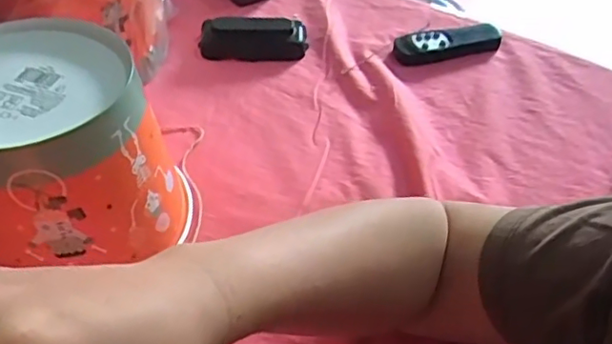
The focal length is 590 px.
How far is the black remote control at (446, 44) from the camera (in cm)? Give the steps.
Edge pixels: (391, 53), (501, 33)
Physical size across the view ~ 11.6 cm
Size in the image = sqrt((501 - 391)**2 + (53 - 33)**2) = 112 px
Distance = focal length * physical size / size in the image = 590 * 11.6 / 112 = 61.1 cm
